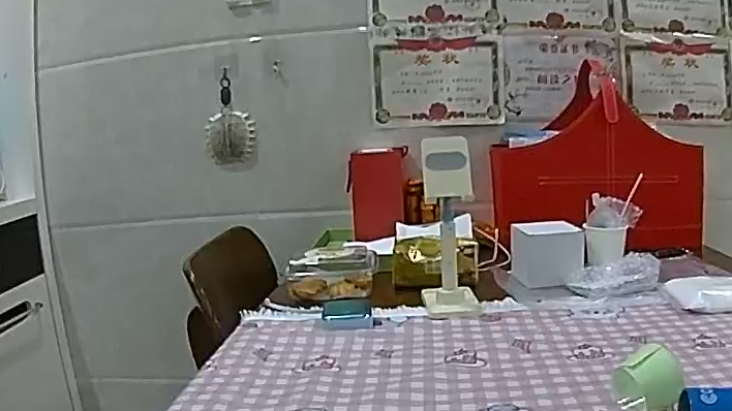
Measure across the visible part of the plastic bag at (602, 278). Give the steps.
True size ≈ 14.0 cm
Edges: (566, 286), (659, 268)
Size in the image = √((659 - 566)² + (286 - 268)²) = 95 px
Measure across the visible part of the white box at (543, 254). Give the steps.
True size ≈ 11.5 cm
Edges: (511, 254), (584, 254)
Size in the image = 584 - 511 = 73 px
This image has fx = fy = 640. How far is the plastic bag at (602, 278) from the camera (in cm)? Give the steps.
Depth = focal length · true size / size in the image = 640 · 14.0 / 95 = 94.3 cm
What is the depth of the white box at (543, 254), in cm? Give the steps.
Depth = focal length · true size / size in the image = 640 · 11.5 / 73 = 100.8 cm
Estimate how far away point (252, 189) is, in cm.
136.3
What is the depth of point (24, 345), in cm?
125.3
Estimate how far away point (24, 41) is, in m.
1.25
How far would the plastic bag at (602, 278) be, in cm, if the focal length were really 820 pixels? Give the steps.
Depth = focal length · true size / size in the image = 820 · 14.0 / 95 = 120.8 cm
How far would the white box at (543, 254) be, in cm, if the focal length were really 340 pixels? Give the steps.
Depth = focal length · true size / size in the image = 340 · 11.5 / 73 = 53.6 cm
